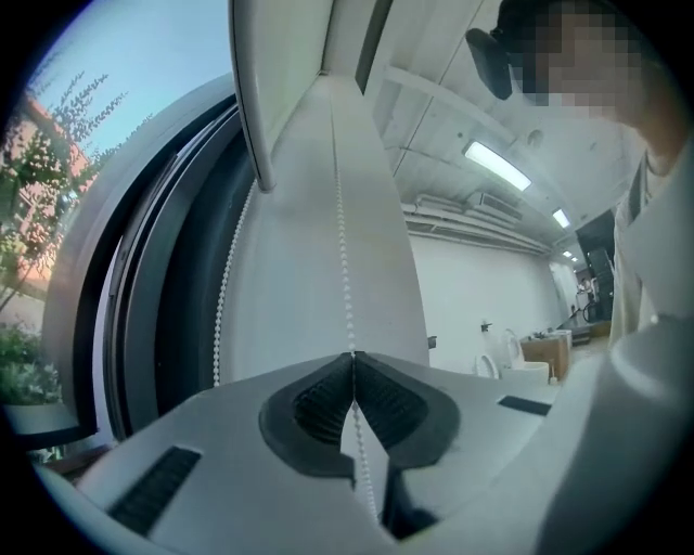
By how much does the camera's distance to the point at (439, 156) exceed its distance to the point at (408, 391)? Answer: 1.31 meters
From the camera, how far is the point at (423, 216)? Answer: 1.85 meters
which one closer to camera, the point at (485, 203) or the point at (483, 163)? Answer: the point at (483, 163)
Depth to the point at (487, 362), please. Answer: 1.49 meters
